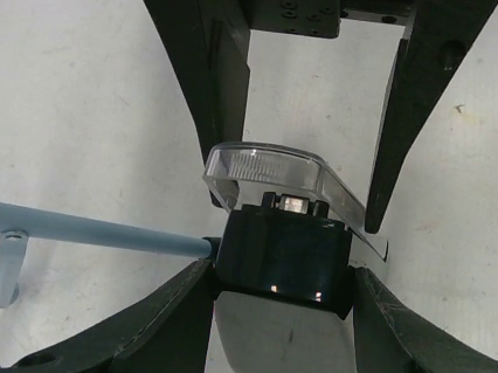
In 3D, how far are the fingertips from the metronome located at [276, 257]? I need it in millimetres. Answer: ~19 millimetres.
